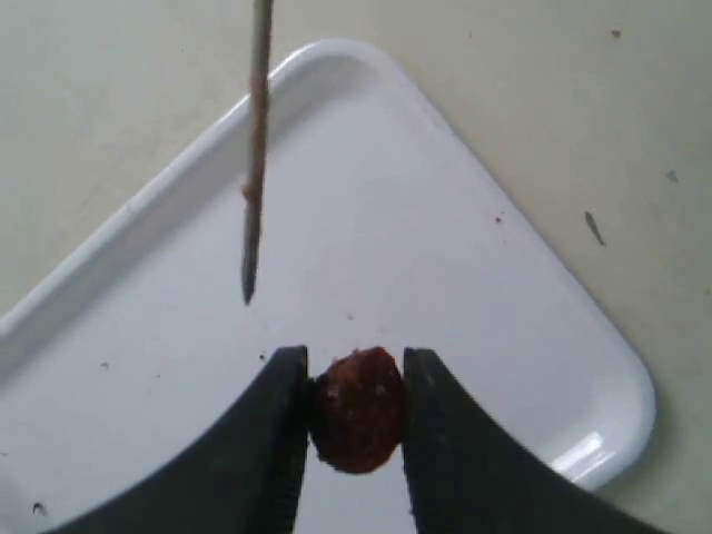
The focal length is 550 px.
How far does the camera sit from point <537, 323>? Tell me briefly. Answer: It's 0.210 m away.
Which one is less deep in the scene, point <376, 369> or point <158, 412>? Tell me briefly. Answer: Point <376, 369> is closer.
what depth is point <441, 324> at
Tell me briefly. Answer: Estimated at 0.215 m.
Say how far point <441, 324> is from point <537, 323>. Tell me briefly. Answer: 0.036 m
What's the camera's distance to point <661, 96>? Tell me briefly. Answer: Approximately 0.197 m.
